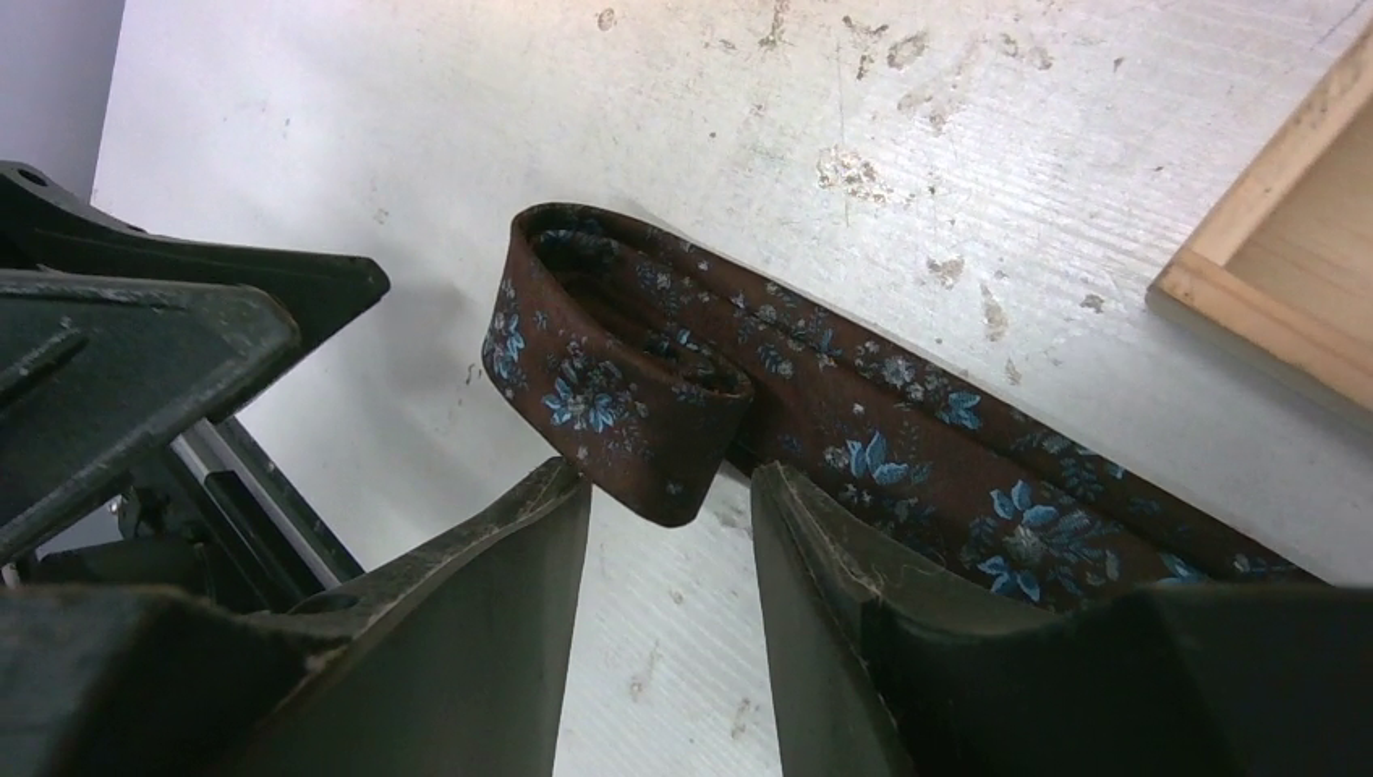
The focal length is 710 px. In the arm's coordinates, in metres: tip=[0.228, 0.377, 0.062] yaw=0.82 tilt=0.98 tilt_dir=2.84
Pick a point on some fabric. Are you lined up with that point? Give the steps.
Fabric: at (688, 397)
Going straight down, the gripper lands at: (717, 462)
Error right in the image ≈ -0.002 m
Error up in the image ≈ 0.016 m
Image right, in the arm's axes = (cos(yaw), sin(yaw)) = (cos(0.82), sin(0.82)) = (0.682, 0.731)
Image up, in the arm's axes = (-sin(yaw), cos(yaw)) = (-0.731, 0.682)
Move = error right × image right + error up × image up = -0.002 × (0.682, 0.731) + 0.016 × (-0.731, 0.682) = (-0.013, 0.009) m
Target = tip + move = (0.228, 0.377) + (-0.013, 0.009) = (0.215, 0.386) m
Length of the move = √((-0.013)² + 0.009²) = 0.016 m
Lined up (within 0.02 m)? 0.016 < 0.02, so yes
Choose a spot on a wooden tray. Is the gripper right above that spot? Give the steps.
Wooden tray: at (1270, 267)
Going straight down, the gripper lands at: (717, 462)
Error right in the image ≈ 0.107 m
Error up in the image ≈ 0.042 m
Image right, in the arm's axes = (cos(yaw), sin(yaw)) = (cos(0.82), sin(0.82)) = (0.682, 0.731)
Image up, in the arm's axes = (-sin(yaw), cos(yaw)) = (-0.731, 0.682)
Move = error right × image right + error up × image up = 0.107 × (0.682, 0.731) + 0.042 × (-0.731, 0.682) = (0.042, 0.107) m
Target = tip + move = (0.228, 0.377) + (0.042, 0.107) = (0.270, 0.484) m
Length of the move = √(0.042² + 0.107²) = 0.115 m
Lined up (within 0.02 m)? 0.115 ≥ 0.02, so no
